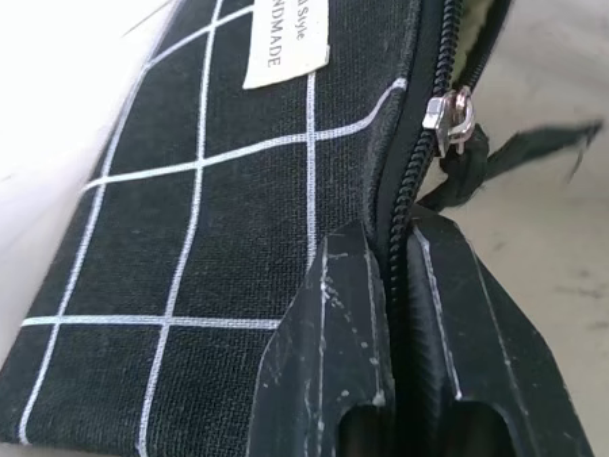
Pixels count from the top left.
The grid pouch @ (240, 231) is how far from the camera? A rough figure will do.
0.13 m.

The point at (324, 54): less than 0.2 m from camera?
Yes.

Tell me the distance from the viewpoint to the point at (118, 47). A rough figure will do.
0.20 m.

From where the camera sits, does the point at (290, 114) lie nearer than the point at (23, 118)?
Yes.

